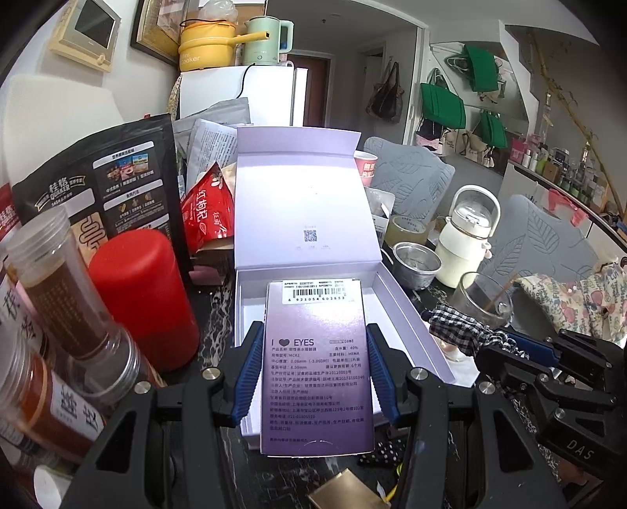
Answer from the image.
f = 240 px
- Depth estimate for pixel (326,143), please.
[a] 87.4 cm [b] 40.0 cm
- [b] 40.0 cm
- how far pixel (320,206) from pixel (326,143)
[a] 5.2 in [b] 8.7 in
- [a] 5.2 in
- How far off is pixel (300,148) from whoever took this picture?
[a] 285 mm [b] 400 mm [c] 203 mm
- [b] 400 mm
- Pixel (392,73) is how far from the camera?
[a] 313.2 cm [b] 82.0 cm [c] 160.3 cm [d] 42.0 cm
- [c] 160.3 cm
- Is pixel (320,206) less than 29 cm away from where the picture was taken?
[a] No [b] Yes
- [a] No
